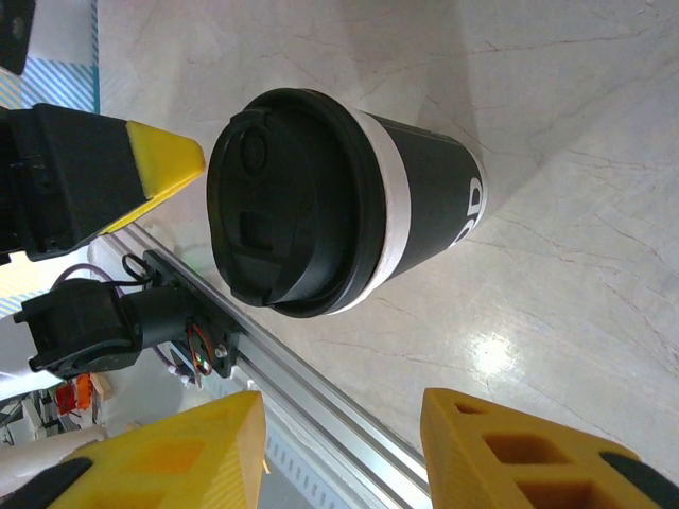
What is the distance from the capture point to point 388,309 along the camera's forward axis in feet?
0.939

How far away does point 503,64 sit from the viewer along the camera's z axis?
20.9cm

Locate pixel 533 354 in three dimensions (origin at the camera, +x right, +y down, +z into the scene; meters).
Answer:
(0.107, 0.053, 0.224)

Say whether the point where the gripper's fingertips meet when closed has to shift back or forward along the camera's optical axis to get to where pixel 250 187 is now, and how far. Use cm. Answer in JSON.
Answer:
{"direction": "forward", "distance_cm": 6.0}

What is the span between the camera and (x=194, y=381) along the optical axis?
509 mm

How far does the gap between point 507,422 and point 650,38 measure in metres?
0.182

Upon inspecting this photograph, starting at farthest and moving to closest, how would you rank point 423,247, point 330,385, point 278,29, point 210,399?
point 210,399 > point 330,385 > point 278,29 > point 423,247

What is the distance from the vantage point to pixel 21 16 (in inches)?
7.70

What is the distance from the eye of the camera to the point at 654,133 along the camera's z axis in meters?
0.173

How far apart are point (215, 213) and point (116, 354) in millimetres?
288

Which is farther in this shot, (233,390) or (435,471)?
(233,390)

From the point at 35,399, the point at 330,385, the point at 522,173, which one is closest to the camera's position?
the point at 522,173

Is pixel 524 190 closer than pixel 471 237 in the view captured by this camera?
Yes

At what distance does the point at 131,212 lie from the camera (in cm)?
18.6

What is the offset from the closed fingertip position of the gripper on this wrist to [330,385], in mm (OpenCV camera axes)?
(-5, 71, 249)

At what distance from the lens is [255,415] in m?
0.083

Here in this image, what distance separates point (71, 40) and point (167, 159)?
527 mm

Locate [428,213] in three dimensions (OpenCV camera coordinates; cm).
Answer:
(3.5, -1.6, 15.7)

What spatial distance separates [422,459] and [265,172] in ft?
0.785

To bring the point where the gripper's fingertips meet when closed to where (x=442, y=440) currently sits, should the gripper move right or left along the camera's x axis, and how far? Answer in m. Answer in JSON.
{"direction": "right", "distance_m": 0.018}

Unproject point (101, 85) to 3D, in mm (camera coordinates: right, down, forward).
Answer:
(-311, -227, 550)

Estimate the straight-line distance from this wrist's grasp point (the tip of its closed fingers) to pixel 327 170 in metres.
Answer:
0.073

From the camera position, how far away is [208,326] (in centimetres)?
44.2

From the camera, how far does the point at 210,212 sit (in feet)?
0.581

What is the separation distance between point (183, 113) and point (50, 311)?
225 mm

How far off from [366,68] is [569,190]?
0.144 metres

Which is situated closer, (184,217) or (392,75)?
(392,75)
